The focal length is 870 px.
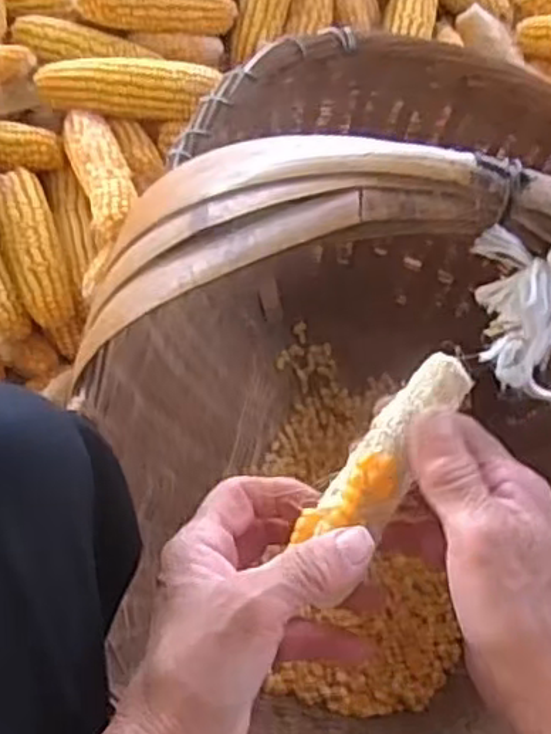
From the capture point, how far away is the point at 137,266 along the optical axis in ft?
1.555

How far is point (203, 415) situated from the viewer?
0.722 m

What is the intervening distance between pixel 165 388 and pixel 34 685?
38.7 centimetres

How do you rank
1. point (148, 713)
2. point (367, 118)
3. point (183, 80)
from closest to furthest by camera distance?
point (148, 713) → point (367, 118) → point (183, 80)

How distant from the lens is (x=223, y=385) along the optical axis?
0.745 metres

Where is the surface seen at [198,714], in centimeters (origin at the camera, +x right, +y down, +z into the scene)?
(-2.8, 12.4, 30.2)

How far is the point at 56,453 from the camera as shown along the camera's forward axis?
0.334 metres

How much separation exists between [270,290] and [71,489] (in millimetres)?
477

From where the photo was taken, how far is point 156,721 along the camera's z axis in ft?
0.986

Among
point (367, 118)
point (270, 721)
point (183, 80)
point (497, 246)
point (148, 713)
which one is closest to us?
point (148, 713)

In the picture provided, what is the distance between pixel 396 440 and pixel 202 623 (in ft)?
0.371

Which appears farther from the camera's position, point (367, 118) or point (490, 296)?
point (367, 118)

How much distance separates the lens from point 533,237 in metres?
0.391

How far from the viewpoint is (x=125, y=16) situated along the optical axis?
87.4 cm

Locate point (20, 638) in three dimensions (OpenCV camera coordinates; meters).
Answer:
(-0.092, 0.098, 0.304)

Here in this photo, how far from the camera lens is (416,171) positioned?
1.275 feet

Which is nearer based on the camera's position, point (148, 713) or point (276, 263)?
point (148, 713)

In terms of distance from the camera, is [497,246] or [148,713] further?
[497,246]

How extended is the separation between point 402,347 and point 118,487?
0.485m

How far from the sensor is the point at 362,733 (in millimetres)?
628

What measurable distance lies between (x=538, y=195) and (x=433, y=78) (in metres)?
0.341

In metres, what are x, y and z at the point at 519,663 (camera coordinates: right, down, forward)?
(0.090, 0.110, 0.317)

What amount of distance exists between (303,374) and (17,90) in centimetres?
39.9
